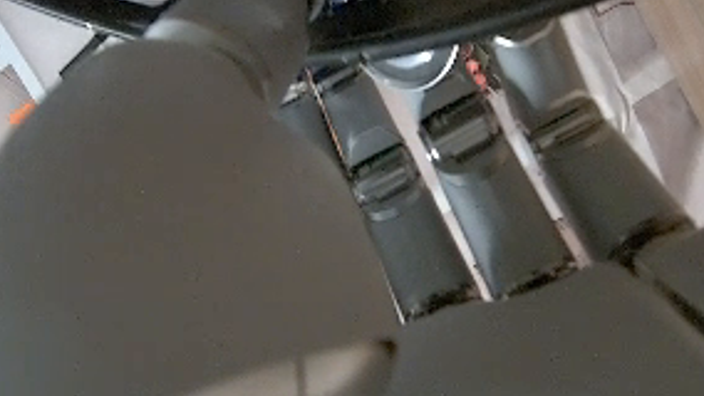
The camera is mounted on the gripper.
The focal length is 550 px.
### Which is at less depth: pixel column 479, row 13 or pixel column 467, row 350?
pixel column 467, row 350

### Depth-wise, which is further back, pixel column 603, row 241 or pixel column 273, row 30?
pixel column 603, row 241

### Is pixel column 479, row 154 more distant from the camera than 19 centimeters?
nope

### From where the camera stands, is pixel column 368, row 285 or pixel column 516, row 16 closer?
pixel column 368, row 285

